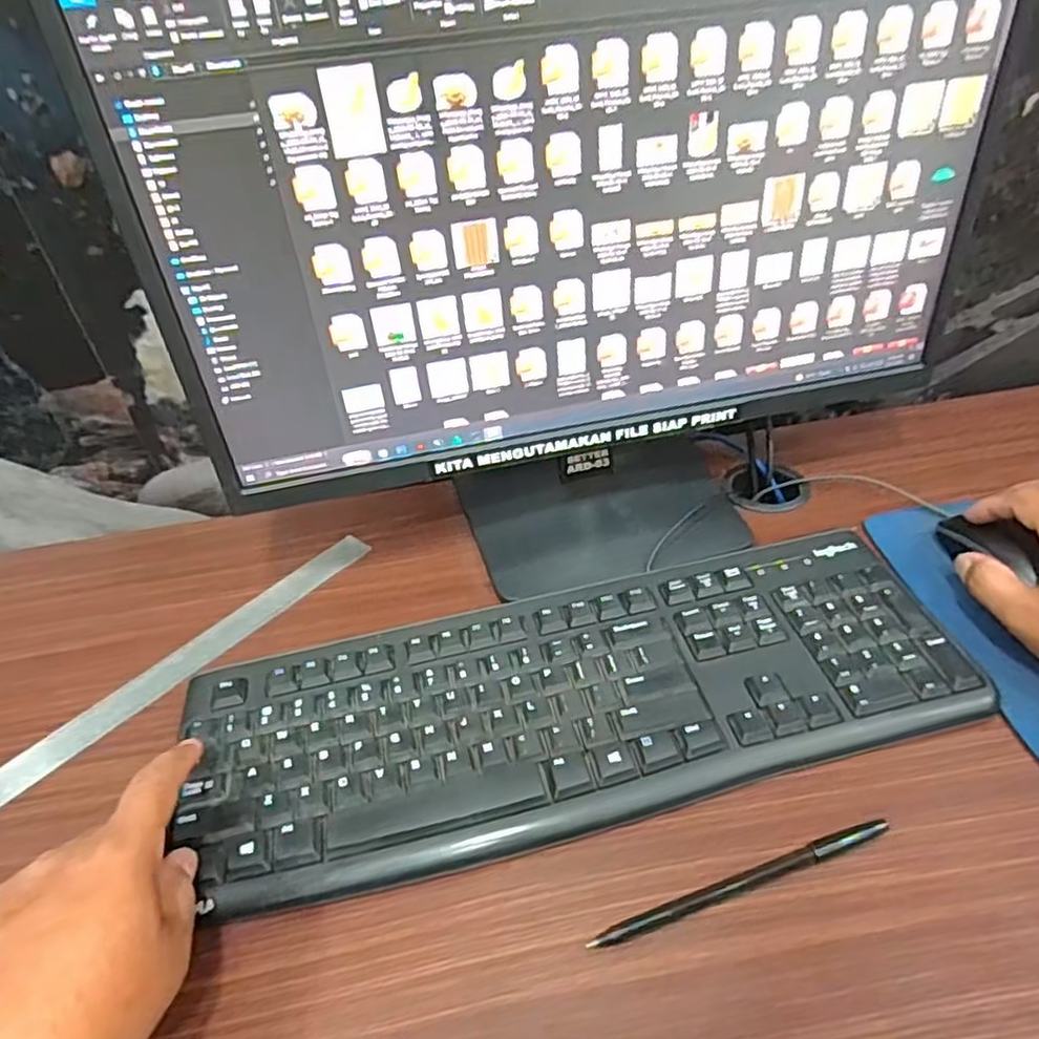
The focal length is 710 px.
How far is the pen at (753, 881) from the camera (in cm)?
32.8
